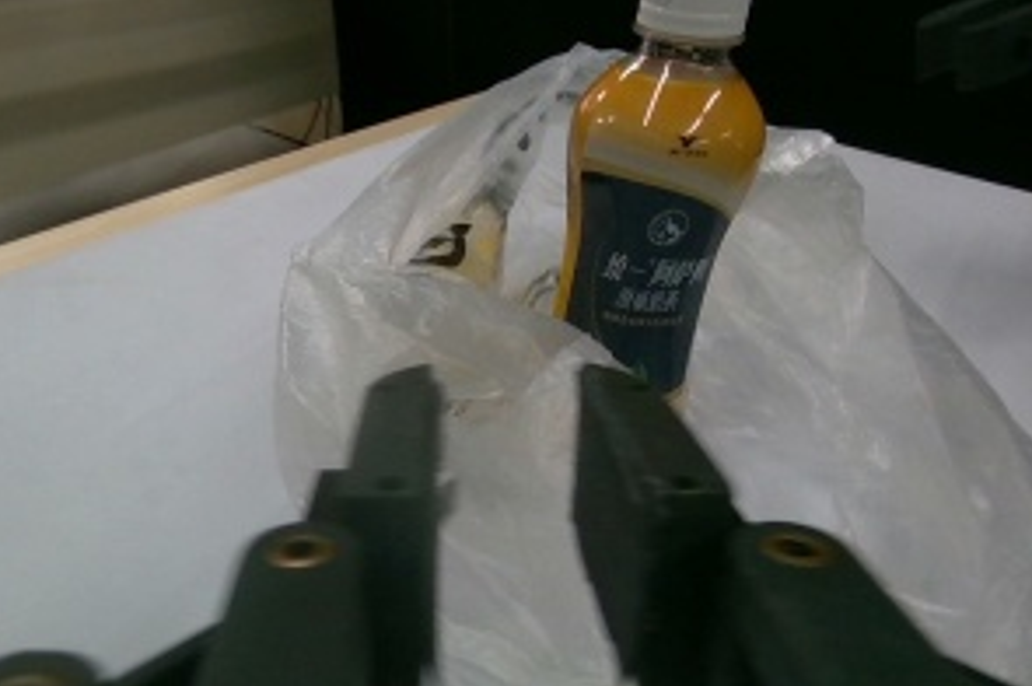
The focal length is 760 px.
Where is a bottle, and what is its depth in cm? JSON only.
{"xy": [666, 117], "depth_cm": 22.1}
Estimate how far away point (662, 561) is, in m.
0.07
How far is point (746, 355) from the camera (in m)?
0.32
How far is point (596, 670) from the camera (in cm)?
20.9
